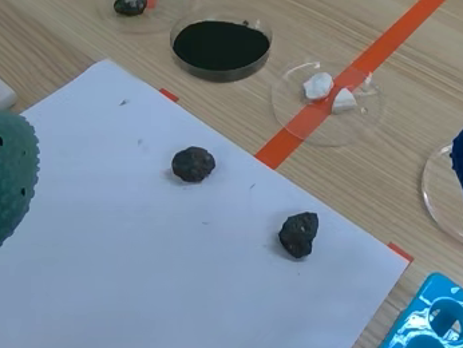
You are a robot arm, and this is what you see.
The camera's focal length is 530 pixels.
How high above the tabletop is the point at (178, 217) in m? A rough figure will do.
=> 0.00m
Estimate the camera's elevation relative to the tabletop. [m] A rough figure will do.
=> 0.32m
